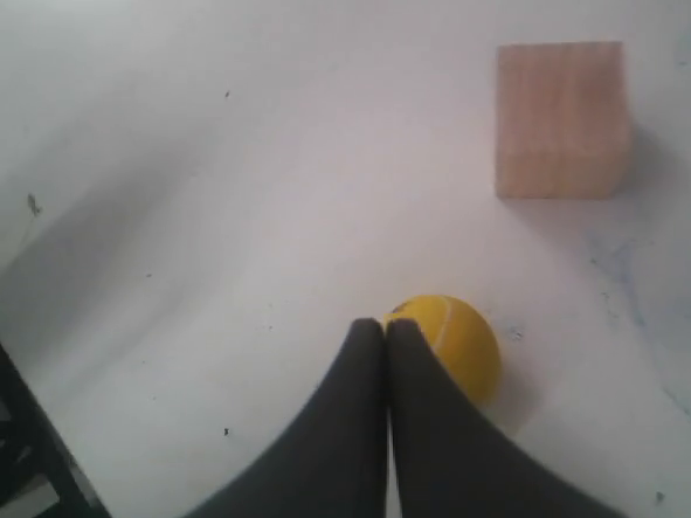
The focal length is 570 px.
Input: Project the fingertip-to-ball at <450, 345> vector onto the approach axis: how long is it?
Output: 12.7 centimetres
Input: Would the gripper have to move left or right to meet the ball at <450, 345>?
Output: right
